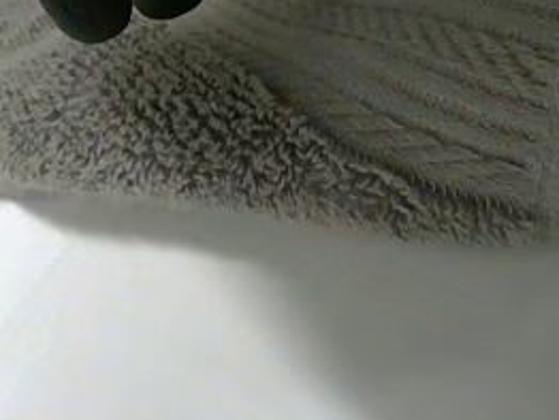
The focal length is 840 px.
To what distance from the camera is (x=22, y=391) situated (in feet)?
0.726

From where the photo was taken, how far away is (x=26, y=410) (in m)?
0.217

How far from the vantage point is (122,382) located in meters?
0.200

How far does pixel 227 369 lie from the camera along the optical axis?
7.19 inches

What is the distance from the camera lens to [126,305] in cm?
21.1

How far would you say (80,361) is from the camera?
8.38 inches

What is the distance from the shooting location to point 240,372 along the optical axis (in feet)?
0.590
